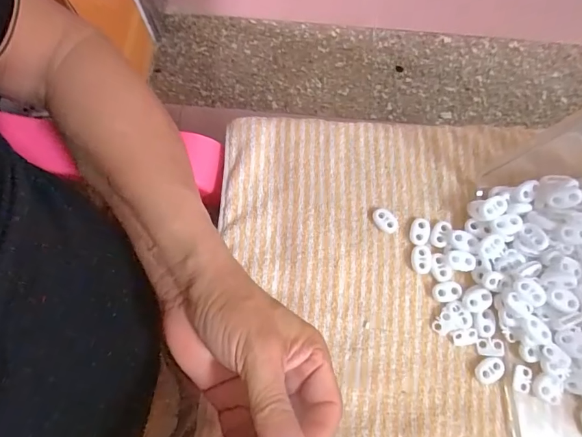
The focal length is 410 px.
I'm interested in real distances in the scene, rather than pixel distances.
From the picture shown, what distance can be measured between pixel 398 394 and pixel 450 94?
2.745ft

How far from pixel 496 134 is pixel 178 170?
0.275 metres

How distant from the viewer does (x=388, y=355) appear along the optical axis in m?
0.312

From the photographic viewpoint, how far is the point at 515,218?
12.27 inches

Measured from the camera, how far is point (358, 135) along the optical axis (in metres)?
0.359

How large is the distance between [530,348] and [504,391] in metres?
0.037

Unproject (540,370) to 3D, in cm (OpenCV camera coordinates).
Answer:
(18.2, 11.1, 30.2)

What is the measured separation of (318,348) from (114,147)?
18.8 cm

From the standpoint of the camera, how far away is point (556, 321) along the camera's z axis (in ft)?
0.964

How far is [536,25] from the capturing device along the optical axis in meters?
1.314

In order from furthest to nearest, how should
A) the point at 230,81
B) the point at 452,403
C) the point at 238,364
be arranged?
the point at 230,81 → the point at 452,403 → the point at 238,364

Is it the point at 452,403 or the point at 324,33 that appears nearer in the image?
the point at 452,403

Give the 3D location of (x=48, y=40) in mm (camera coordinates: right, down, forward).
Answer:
(-175, -129, 288)

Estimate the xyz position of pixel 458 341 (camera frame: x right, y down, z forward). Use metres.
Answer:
(0.127, 0.093, 0.314)

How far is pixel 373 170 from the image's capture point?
1.147 feet

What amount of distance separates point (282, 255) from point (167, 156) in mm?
117

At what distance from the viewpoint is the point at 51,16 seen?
29.5cm

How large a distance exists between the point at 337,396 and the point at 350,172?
0.596ft

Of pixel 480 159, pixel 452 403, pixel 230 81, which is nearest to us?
pixel 452 403

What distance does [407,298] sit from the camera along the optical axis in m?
0.324

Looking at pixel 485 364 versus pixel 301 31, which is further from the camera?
pixel 301 31

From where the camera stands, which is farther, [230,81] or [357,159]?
[230,81]

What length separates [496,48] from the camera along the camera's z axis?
0.977m
